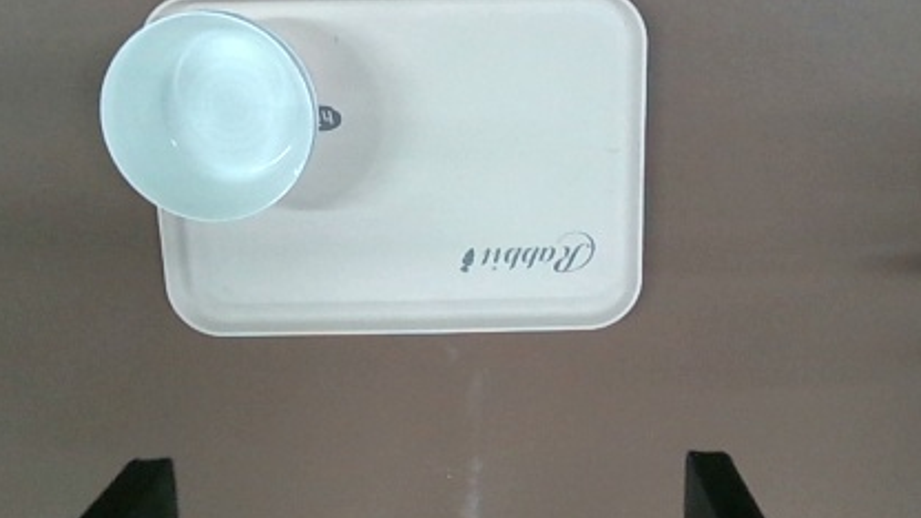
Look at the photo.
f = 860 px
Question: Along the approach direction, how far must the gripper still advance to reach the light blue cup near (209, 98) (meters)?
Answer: 0.36 m

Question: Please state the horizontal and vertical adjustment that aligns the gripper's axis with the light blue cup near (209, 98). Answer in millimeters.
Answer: Left 159 mm and up 60 mm

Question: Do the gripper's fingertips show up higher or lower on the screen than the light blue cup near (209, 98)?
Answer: Lower

